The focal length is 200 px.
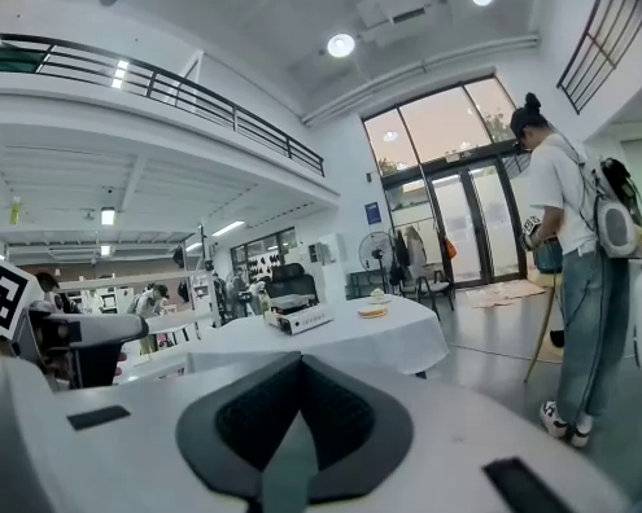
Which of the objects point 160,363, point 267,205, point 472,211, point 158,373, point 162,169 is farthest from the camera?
point 267,205

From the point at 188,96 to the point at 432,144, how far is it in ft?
15.238

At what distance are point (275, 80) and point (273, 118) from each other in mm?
1168

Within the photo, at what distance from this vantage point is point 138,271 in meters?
4.262

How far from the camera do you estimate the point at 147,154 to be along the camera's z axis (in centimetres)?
139.0

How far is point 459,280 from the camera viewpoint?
3.668 metres

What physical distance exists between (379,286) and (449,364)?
265.2cm

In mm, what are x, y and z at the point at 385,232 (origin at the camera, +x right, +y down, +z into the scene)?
(1388, -507, 4093)

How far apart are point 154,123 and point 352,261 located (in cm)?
419.7

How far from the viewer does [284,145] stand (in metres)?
3.536

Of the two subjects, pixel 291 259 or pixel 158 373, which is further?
pixel 291 259

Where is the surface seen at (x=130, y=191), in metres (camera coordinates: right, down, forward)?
(-2.597, -0.909, 1.876)

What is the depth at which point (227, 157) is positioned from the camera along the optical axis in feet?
6.764

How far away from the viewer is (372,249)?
4.152m

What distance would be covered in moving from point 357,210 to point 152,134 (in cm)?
397.2

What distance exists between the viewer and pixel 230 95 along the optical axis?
2586mm

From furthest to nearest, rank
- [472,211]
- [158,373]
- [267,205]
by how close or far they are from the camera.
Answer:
[267,205], [472,211], [158,373]

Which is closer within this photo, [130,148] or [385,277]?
[130,148]

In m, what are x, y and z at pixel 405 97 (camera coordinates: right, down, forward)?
(2.091, -3.727, 3.724)

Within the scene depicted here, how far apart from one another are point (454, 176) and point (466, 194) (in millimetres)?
451

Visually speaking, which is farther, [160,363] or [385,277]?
[385,277]

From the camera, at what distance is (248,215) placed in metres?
4.877

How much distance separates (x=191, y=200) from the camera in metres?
3.183
